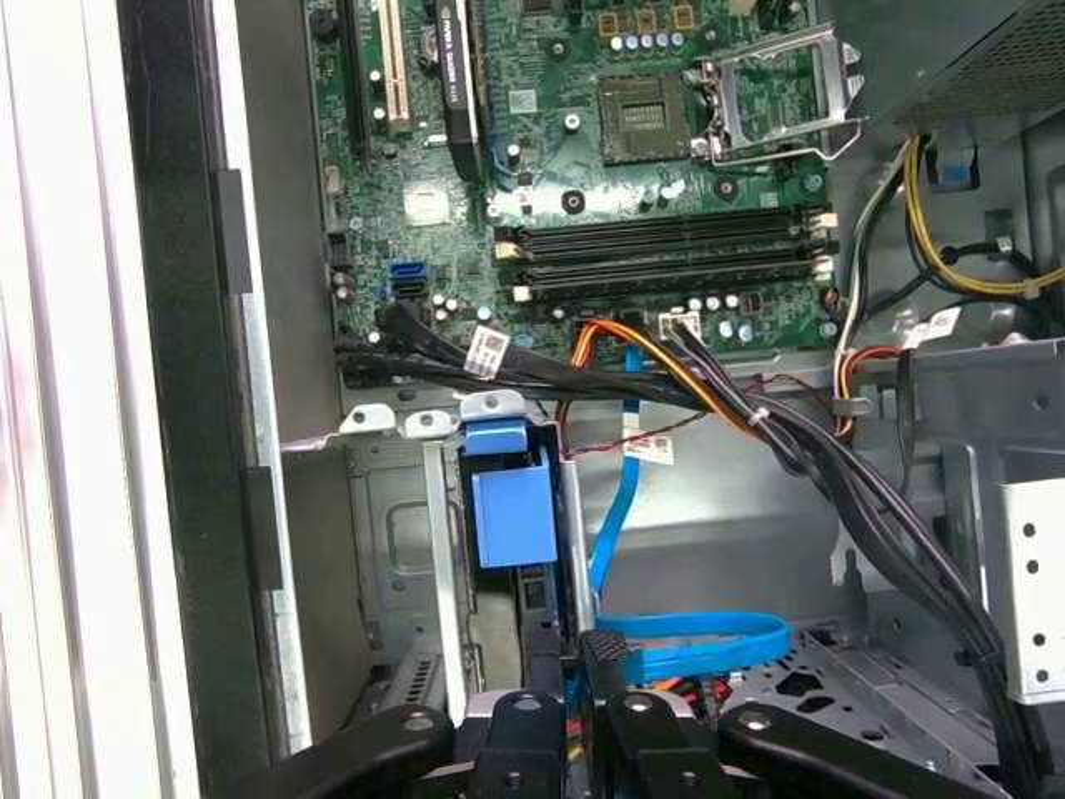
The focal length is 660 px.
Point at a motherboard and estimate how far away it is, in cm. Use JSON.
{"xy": [526, 182], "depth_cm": 32.0}
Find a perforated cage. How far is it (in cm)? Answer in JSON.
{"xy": [1010, 74], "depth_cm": 25.4}
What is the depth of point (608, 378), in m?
0.261
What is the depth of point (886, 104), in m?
0.281
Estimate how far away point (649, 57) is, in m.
0.321
